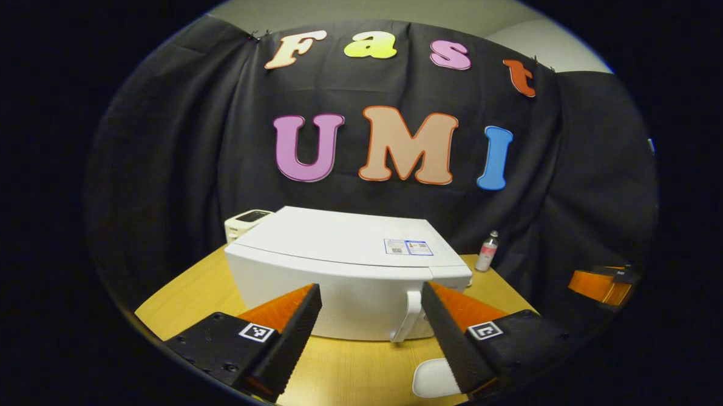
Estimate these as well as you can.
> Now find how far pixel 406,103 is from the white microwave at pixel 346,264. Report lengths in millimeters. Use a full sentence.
As the crow flies, the white microwave at pixel 346,264 to pixel 406,103 is 654 millimeters.
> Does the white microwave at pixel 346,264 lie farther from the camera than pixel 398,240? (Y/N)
N
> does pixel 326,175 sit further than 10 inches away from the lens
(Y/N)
Y
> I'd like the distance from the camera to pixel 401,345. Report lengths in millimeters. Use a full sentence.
Along the camera's viewing axis, pixel 401,345 is 305 millimeters out.
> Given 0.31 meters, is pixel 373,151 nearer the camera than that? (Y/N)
N
